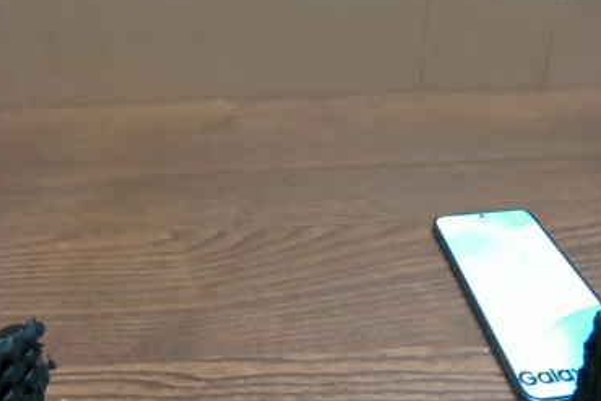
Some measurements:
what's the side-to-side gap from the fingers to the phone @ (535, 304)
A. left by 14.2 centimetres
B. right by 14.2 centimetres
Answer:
B
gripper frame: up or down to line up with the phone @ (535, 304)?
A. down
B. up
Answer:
A
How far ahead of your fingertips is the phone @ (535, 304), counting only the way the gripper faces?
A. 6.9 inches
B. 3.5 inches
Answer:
A
